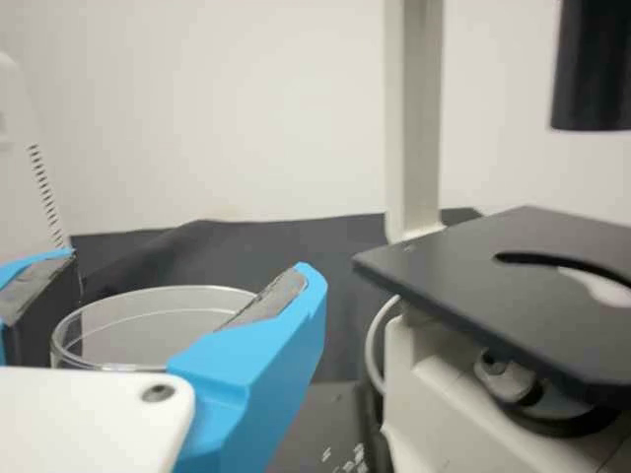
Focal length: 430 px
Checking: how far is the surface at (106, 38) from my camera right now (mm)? About 846 millimeters
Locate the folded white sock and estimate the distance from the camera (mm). Not visible
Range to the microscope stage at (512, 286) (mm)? About 215 millimeters
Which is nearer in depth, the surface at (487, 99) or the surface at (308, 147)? The surface at (487, 99)
